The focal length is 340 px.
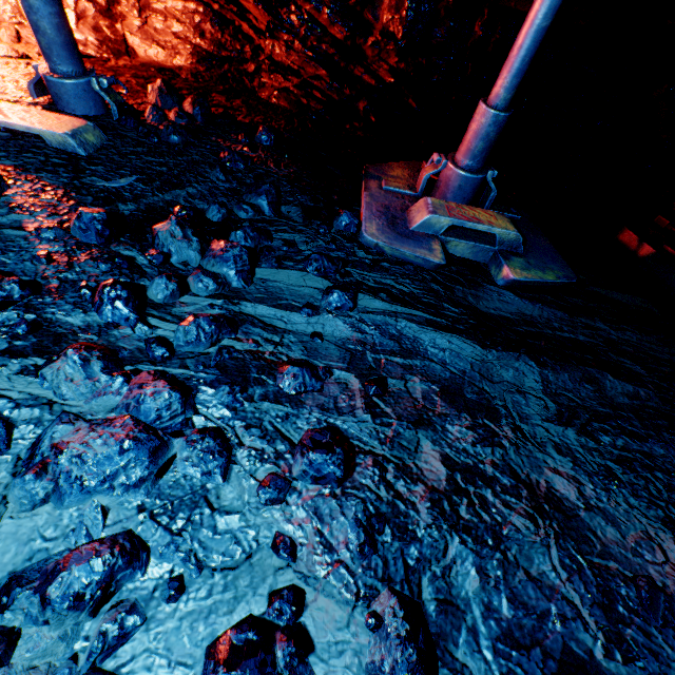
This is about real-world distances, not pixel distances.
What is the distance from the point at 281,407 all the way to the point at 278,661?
0.83 metres

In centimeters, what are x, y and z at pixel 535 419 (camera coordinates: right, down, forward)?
(103, 43, 176)

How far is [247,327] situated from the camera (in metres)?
1.82

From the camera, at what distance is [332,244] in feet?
8.02

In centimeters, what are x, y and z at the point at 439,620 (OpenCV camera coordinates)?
(33, 93, 110)

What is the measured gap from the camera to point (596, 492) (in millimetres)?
1529

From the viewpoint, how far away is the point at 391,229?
258cm

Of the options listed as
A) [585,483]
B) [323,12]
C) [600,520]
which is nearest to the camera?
[600,520]

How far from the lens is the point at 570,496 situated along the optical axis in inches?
58.9

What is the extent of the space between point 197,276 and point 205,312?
24 centimetres

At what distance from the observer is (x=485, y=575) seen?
122 centimetres

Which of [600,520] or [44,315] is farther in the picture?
[44,315]

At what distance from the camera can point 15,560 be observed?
3.37 feet

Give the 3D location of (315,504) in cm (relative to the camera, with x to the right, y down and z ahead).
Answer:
(-8, 62, 126)

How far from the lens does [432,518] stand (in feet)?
4.26

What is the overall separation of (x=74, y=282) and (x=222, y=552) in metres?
1.51

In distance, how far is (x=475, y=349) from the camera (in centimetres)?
199

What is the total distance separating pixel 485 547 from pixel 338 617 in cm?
60

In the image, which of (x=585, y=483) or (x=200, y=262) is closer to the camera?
(x=585, y=483)

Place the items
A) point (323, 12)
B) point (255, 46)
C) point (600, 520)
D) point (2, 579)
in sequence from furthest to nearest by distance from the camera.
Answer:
1. point (255, 46)
2. point (323, 12)
3. point (600, 520)
4. point (2, 579)

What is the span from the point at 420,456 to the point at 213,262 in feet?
5.12

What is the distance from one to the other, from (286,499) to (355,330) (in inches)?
38.9

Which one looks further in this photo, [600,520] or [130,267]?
[130,267]
